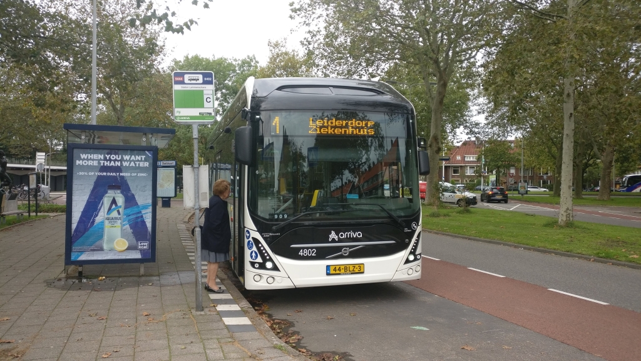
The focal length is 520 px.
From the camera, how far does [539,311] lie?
711cm

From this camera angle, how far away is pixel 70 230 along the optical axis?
8523 mm

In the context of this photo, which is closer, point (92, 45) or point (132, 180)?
point (132, 180)

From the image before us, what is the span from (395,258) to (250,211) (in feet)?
7.13

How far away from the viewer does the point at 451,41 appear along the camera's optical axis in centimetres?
2192

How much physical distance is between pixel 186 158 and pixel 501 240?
129 ft

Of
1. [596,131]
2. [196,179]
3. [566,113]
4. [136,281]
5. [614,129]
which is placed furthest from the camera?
[596,131]

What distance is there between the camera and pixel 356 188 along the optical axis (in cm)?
732

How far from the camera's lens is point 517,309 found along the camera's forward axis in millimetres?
7223

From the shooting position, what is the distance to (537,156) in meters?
74.1

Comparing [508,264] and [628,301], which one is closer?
[628,301]

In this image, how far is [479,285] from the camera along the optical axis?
898 cm

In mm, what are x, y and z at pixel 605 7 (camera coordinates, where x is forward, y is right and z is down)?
(13219, 7197, -4378)

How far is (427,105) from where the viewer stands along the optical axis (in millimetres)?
42688

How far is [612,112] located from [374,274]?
37.1 feet

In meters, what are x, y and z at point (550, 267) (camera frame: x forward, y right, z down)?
(10.89, 4.79, 1.82)

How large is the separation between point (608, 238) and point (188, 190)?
43.3ft

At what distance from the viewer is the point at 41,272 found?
9266 mm

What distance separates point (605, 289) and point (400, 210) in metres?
4.01

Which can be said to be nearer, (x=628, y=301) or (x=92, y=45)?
(x=628, y=301)

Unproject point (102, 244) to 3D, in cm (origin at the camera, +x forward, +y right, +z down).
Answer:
(874, -364, 106)

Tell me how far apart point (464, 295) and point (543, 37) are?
10.4 m

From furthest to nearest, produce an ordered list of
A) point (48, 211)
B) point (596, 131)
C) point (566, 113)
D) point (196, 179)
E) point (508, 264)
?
point (596, 131) → point (48, 211) → point (566, 113) → point (508, 264) → point (196, 179)
